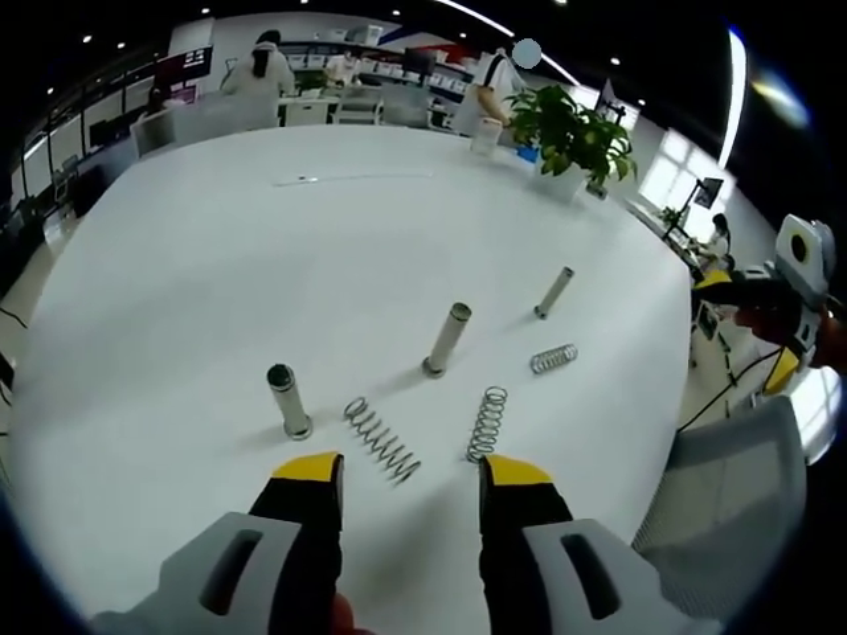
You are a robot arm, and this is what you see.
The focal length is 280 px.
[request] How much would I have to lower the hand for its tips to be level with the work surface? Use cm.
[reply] 3.4
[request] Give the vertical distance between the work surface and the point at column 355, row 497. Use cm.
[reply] 0.0
